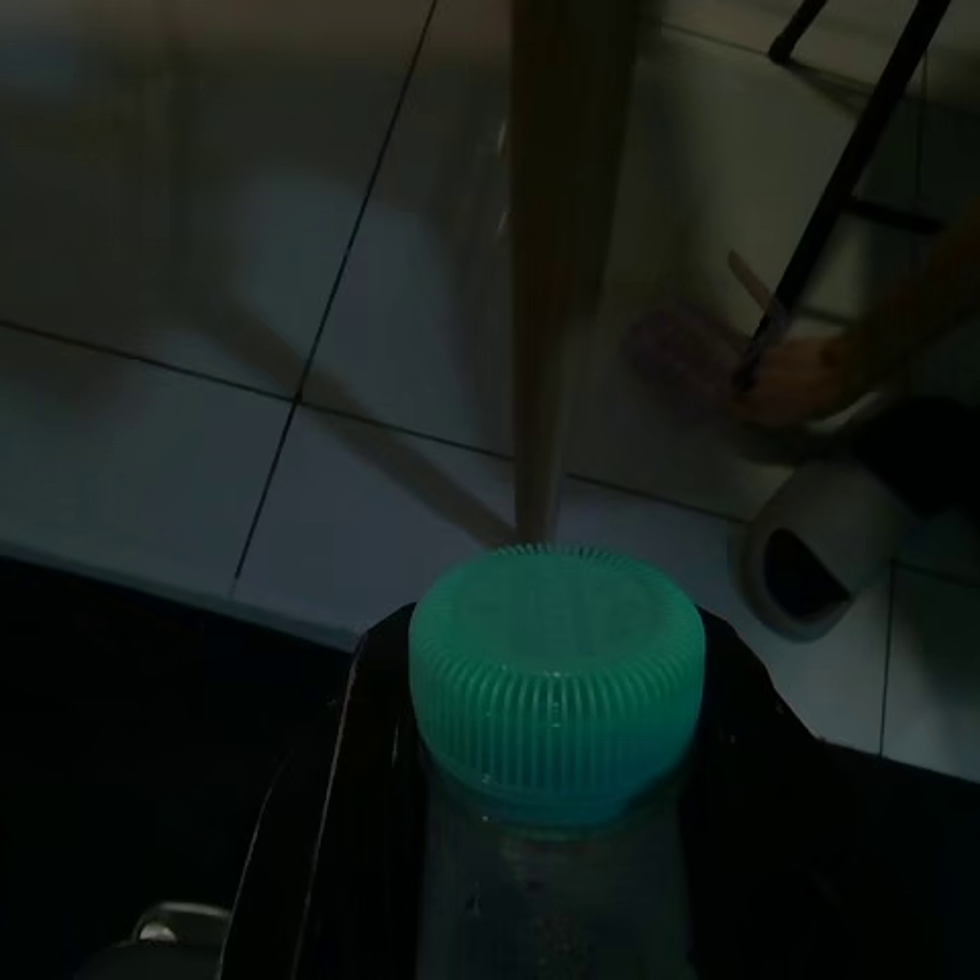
How much is the width of the green ribbed cap? Report lengths in mm. Digits only. 25
distance from camera to the green ribbed cap? Report lengths in mm. Digits only. 65
